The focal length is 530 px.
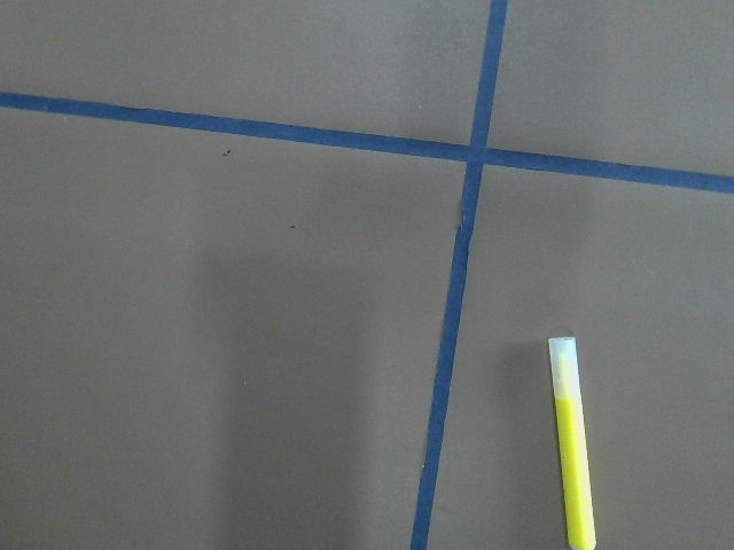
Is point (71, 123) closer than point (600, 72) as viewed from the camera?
No

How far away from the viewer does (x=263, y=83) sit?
344mm

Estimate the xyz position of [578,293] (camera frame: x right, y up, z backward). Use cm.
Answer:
(13.0, -1.3, -32.8)

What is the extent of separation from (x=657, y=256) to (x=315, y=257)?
21.2 cm

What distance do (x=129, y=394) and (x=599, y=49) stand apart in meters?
0.37

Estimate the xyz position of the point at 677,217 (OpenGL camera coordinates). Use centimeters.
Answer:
(18.8, 3.4, -32.3)

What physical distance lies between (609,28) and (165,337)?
343mm

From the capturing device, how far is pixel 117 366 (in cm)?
35.5

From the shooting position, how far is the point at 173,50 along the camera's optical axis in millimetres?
349

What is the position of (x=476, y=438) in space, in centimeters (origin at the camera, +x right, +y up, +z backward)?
(6.8, -10.4, -33.5)

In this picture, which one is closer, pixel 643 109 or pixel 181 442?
pixel 643 109

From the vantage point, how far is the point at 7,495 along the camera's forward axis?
0.36 metres

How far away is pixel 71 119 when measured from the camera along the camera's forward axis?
1.167 feet

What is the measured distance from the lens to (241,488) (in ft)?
1.14

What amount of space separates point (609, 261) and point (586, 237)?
2.0 cm

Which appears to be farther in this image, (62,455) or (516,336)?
(62,455)

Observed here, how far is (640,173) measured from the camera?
0.32m

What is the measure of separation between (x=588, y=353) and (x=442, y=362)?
0.09 metres

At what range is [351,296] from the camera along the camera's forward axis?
34.1 centimetres

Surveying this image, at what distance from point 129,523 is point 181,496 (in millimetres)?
42

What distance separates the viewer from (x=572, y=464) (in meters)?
0.33
